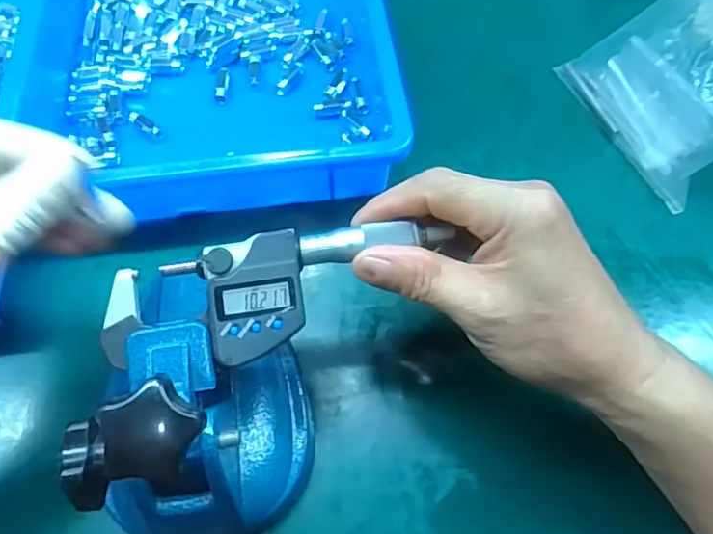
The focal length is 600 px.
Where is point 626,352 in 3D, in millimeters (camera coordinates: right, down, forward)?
(112, 35, 255)

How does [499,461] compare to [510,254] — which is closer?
[510,254]

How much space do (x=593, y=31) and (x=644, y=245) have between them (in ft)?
0.677

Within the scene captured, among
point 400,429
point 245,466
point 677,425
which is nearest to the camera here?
point 677,425

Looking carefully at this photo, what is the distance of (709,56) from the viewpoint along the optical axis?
0.361 m

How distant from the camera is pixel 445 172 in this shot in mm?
268

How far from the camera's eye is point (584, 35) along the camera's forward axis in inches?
18.85

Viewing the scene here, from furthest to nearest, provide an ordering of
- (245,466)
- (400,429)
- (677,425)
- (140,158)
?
(140,158), (400,429), (245,466), (677,425)

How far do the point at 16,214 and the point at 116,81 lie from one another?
0.224m

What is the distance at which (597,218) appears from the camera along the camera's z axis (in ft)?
1.275

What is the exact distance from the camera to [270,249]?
26.8 cm

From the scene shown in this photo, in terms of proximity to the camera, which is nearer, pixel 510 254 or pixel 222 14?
pixel 510 254

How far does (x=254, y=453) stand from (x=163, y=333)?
7.9 centimetres

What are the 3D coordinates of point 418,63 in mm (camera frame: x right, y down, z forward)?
(49, -161, 460)

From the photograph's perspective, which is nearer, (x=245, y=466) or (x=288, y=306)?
(x=288, y=306)

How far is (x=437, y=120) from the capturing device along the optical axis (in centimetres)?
43.6

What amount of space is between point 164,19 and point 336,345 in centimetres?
30.0

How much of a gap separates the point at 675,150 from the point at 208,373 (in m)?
0.329

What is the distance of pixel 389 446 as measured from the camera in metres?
0.331

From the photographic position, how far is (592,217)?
38.8 cm

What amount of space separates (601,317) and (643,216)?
0.170 m

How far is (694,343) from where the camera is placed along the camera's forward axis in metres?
0.355

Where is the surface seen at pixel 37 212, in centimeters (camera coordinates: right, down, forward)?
(-13.3, -2.3, 24.6)
